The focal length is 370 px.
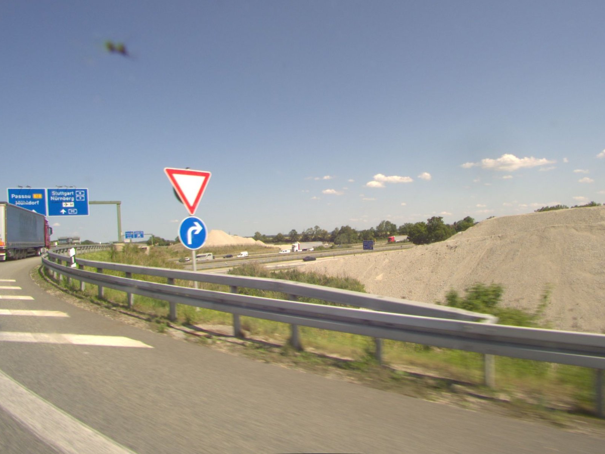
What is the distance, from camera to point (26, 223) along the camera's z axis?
103 ft

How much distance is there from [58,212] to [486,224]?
60.7 meters

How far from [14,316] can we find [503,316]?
26.2 metres

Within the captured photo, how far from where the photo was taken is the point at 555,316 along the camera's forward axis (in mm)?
22635

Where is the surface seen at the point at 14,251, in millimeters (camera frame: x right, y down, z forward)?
(-21256, 1787, 28357)

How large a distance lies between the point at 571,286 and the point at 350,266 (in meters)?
29.0

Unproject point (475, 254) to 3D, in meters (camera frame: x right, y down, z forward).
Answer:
(15.94, 2.44, 33.46)

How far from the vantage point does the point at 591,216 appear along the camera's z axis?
35.0 meters

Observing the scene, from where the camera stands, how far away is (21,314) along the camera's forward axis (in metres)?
7.86

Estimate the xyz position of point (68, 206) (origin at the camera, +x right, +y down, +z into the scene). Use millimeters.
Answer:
(-35391, -2945, 57948)

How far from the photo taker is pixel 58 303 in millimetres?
9402

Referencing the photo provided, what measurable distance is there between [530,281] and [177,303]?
2665 cm

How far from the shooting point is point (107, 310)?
868 cm

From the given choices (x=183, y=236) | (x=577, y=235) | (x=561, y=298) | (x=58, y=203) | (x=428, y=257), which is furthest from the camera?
(x=58, y=203)

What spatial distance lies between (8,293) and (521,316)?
2651 cm

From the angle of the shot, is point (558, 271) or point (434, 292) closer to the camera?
point (558, 271)

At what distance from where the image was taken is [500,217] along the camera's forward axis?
44.6 meters

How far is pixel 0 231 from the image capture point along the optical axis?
2576 centimetres

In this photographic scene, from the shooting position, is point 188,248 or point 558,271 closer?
point 188,248

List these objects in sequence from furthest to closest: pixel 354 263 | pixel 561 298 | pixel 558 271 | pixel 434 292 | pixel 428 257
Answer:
pixel 354 263 → pixel 428 257 → pixel 434 292 → pixel 558 271 → pixel 561 298

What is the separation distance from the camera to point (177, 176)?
860cm

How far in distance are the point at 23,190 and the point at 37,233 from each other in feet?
88.7

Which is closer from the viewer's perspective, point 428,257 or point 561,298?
point 561,298
